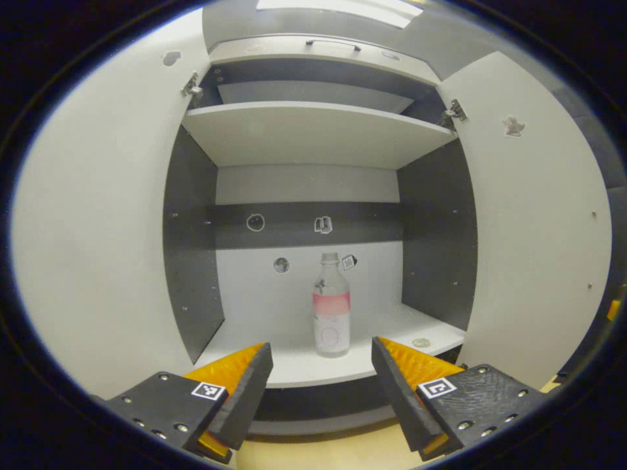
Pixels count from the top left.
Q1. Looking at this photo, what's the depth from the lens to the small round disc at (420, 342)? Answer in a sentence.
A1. The estimated depth of the small round disc at (420, 342) from the camera is 0.313 meters.

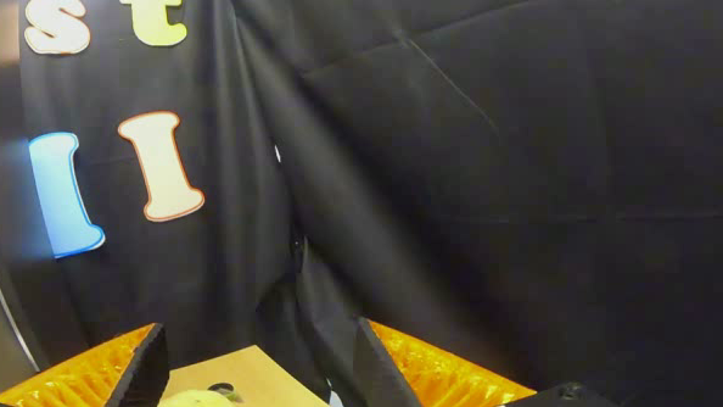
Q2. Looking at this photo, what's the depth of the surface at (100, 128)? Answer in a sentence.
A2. The estimated depth of the surface at (100, 128) from the camera is 0.766 meters.

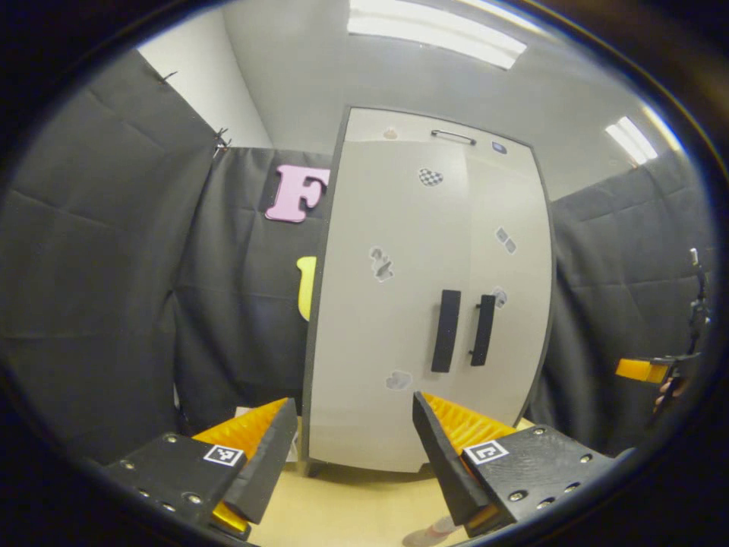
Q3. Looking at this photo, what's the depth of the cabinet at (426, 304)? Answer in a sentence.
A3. The estimated depth of the cabinet at (426, 304) from the camera is 0.425 meters.

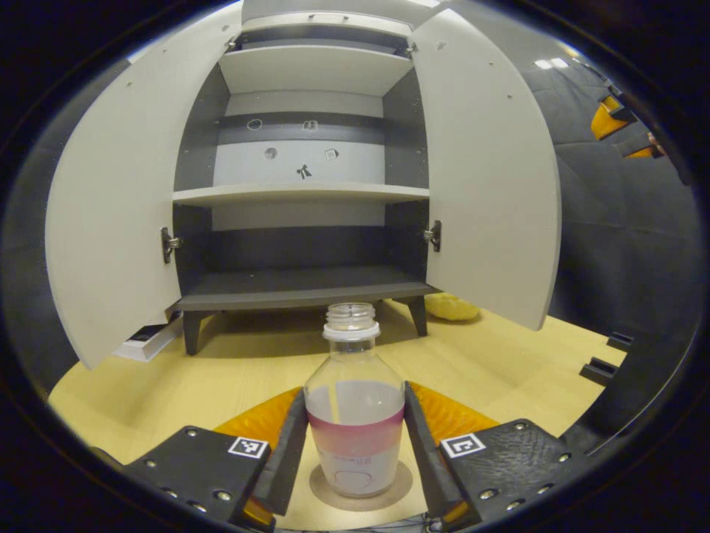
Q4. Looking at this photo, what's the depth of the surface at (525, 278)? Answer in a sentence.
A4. The estimated depth of the surface at (525, 278) from the camera is 0.237 meters.

